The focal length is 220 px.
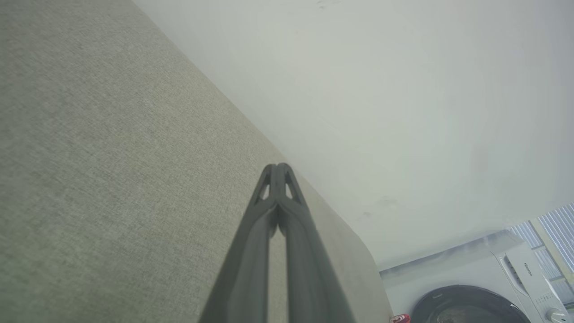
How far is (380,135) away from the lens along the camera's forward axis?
27.70 inches

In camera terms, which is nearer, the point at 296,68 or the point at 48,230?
the point at 48,230

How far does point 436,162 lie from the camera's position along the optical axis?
75.9 cm

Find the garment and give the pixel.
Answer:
(401, 318)

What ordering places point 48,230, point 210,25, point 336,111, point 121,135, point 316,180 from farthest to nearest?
point 316,180
point 336,111
point 210,25
point 121,135
point 48,230

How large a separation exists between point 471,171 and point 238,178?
0.88m

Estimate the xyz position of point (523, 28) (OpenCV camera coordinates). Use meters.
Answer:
(0.604, -0.318, 0.524)

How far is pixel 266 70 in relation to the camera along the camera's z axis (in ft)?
1.96

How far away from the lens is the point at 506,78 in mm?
596

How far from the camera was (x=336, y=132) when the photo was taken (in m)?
0.70

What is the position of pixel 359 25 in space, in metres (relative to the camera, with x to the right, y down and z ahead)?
(0.178, -0.314, 0.534)

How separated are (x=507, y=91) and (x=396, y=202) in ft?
1.64

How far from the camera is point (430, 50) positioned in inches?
22.18

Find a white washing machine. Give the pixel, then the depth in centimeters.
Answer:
(476, 286), 90.5 centimeters

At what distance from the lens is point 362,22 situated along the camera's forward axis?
530mm

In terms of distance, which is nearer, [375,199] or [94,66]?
[94,66]

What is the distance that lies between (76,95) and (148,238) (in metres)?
0.13

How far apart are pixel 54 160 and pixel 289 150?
0.62 meters

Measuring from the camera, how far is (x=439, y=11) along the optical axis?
1.688 ft
